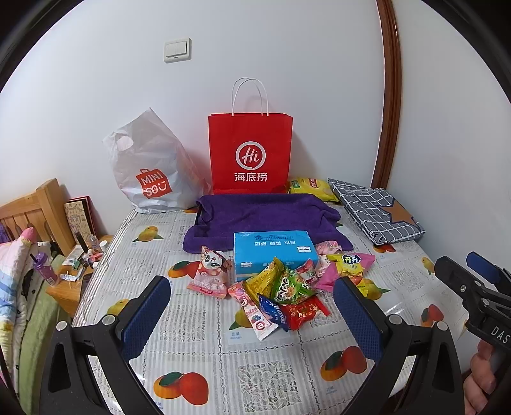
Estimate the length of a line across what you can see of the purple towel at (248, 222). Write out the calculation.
Physical size ≈ 36.8 cm
Opposite edges: (195, 224), (337, 221)
Size in pixels = √((337 - 195)² + (224 - 221)²) = 142 px
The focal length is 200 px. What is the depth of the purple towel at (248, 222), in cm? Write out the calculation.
Distance = focal length · physical size / size in pixels = 200 · 36.8 / 142 = 51.8 cm
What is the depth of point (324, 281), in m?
0.34
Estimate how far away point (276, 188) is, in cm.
58.5
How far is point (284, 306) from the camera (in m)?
0.30
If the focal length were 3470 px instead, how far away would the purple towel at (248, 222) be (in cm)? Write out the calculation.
Distance = focal length · physical size / size in pixels = 3470 · 36.8 / 142 = 899.3 cm
